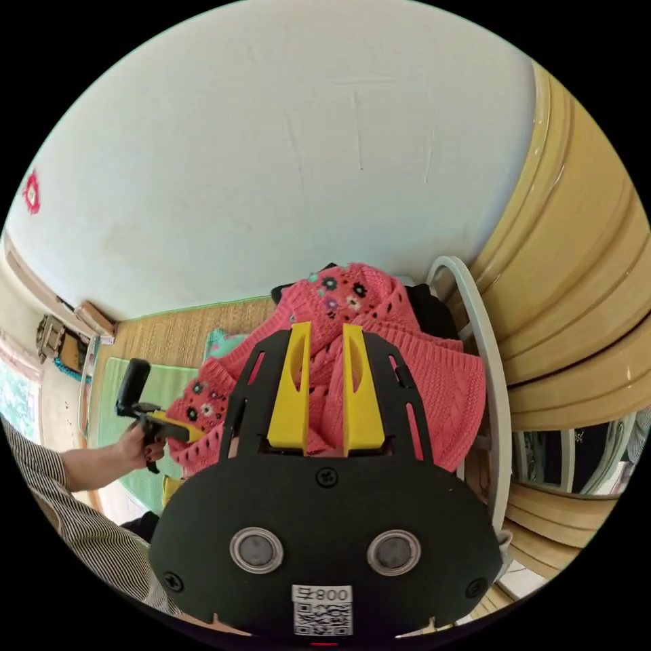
Input: How far away from the viewer does the surface at [381, 390] sit?
Output: From the viewpoint of this photo, the surface at [381, 390] is 77 millimeters away.
Input: The surface at [300, 485] further away than the surface at [352, 409]? Yes or no?
Output: No
Input: What's the distance from my viewpoint to the surface at [262, 447]?
Output: Seen from the camera, the surface at [262, 447] lies at a depth of 58 millimeters.
Input: Estimate depth: the surface at [377, 434].
Output: The estimated depth of the surface at [377, 434] from the camera is 62 millimeters.
Input: Estimate the distance between the camera and the surface at [286, 407].
Output: Along the camera's viewing axis, the surface at [286, 407] is 70 millimeters out.
